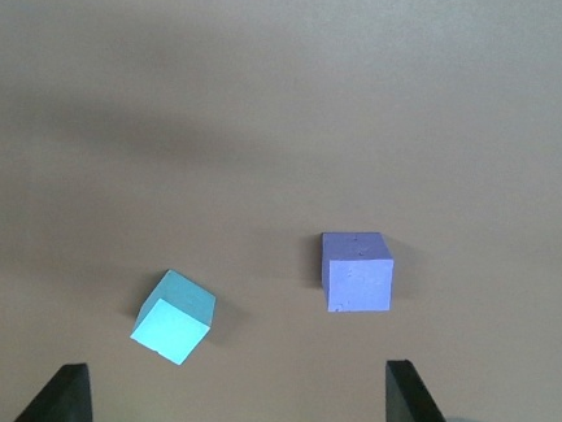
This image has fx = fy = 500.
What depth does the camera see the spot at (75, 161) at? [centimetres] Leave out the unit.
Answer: 50.1
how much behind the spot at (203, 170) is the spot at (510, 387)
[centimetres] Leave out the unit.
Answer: 11.8
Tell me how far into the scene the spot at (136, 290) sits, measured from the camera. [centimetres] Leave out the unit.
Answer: 56.1
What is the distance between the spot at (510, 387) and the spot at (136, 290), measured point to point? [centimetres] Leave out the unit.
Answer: 46.3
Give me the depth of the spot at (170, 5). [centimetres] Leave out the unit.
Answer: 44.4
